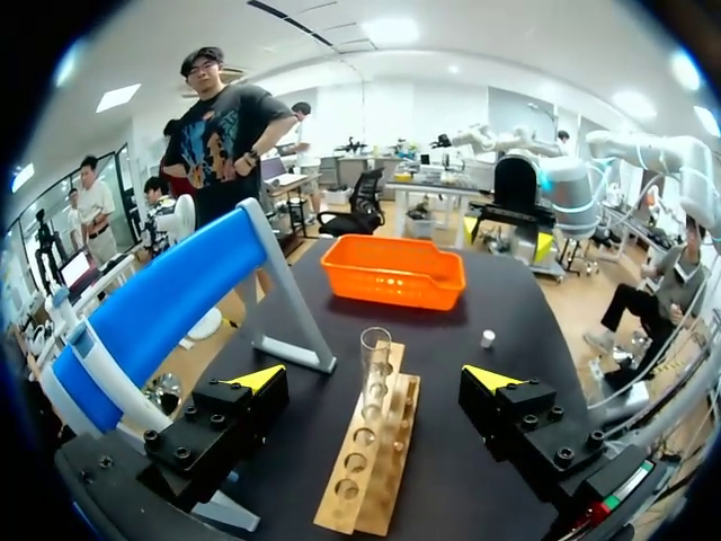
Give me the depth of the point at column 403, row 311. Its depth is about 48.6 cm.
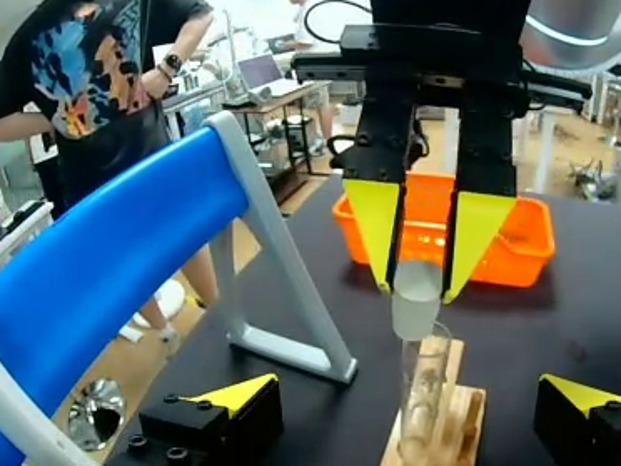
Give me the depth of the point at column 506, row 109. Its depth is about 12.0 cm.
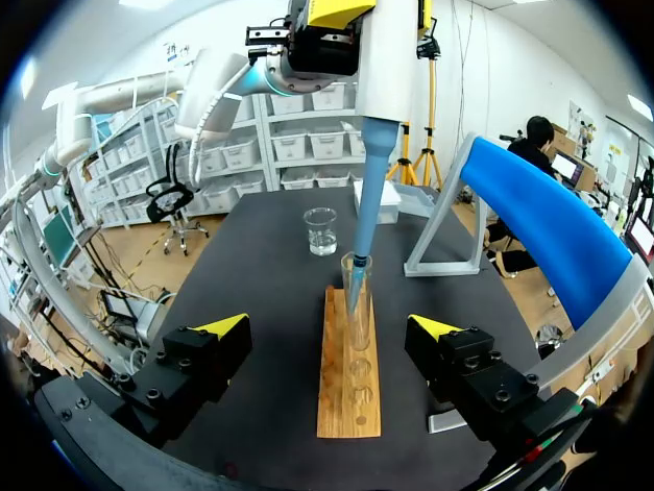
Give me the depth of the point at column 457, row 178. Its depth is about 27.2 cm.
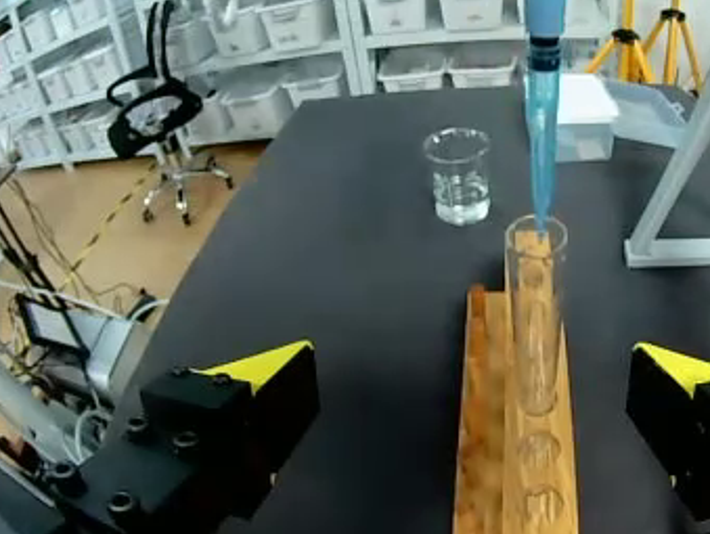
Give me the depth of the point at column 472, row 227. Its depth is about 44.5 cm.
